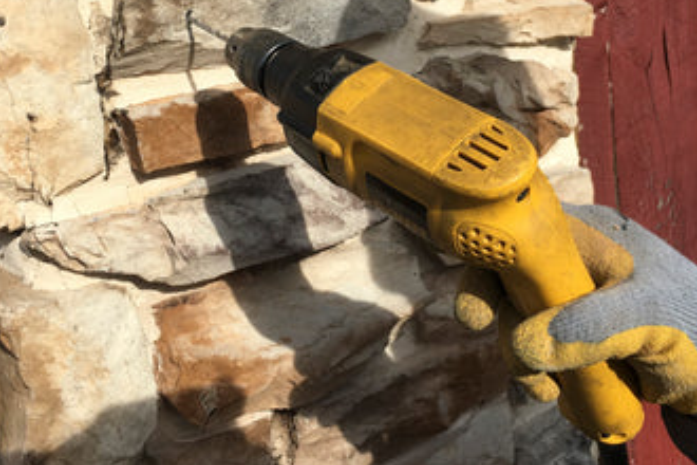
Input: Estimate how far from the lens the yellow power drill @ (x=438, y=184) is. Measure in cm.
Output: 58.4 cm
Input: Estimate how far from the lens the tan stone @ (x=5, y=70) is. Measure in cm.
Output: 62.6 cm
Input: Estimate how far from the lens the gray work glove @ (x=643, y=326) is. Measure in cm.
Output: 61.8 cm
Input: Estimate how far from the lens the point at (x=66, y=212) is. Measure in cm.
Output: 64.8 cm
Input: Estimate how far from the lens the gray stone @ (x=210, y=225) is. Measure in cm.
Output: 66.7 cm
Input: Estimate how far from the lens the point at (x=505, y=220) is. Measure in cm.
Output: 59.3 cm
